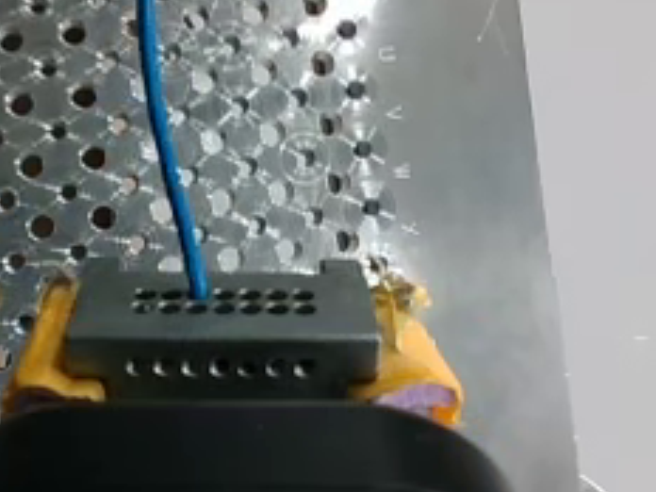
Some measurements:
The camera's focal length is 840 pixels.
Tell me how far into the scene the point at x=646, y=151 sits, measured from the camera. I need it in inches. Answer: about 13 in
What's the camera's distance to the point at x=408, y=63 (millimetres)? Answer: about 297 mm
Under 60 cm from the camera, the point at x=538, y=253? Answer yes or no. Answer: yes
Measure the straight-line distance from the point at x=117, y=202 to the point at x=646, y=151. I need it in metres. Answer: about 0.20 m
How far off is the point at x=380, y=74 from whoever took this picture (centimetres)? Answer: about 29 cm
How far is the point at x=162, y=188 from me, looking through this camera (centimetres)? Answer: about 28 cm
